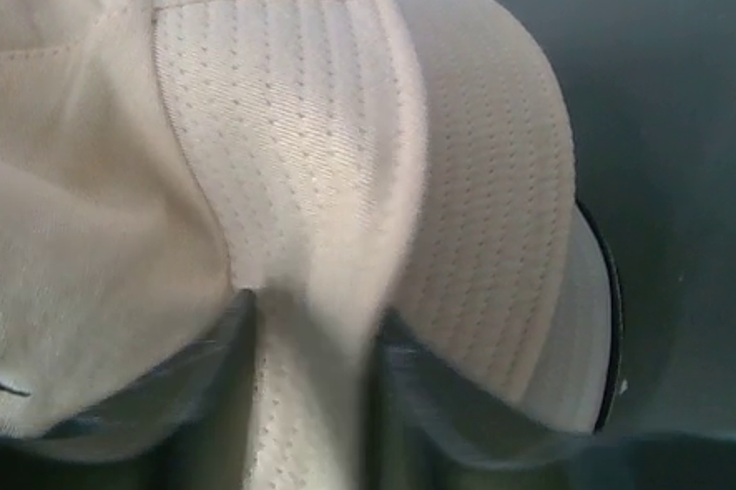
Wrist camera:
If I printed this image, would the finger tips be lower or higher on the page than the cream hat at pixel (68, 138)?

lower

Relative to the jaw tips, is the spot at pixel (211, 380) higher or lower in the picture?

lower

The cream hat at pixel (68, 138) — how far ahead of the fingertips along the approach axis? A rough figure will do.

4 centimetres

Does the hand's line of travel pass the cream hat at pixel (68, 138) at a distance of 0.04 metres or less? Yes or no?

no

